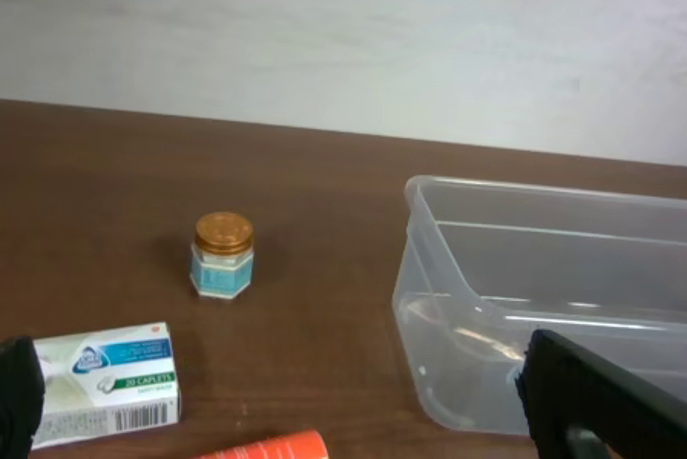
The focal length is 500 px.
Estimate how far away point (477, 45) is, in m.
0.600
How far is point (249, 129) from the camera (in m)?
0.618
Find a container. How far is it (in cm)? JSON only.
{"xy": [638, 274], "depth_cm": 37.3}
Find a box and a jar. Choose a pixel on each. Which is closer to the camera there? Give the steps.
Box: at (109, 367), depth ≈ 26.1 cm
Jar: at (226, 231), depth ≈ 33.8 cm
Compare the depths: 26.1 < 33.8
Closer to the camera: box
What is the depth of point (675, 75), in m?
0.630
